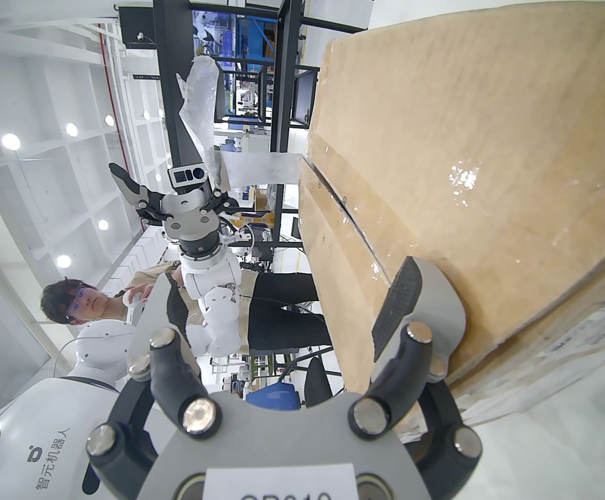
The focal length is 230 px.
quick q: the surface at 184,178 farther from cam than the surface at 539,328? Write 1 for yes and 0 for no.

1

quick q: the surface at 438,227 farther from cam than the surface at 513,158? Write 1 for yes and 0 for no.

1

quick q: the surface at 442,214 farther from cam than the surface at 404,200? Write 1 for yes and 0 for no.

0

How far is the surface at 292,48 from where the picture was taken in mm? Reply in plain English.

Close to 590 mm.

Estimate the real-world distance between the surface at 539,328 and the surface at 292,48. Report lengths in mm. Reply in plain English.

~766 mm

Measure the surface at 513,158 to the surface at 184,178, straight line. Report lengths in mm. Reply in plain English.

It comes to 393 mm.

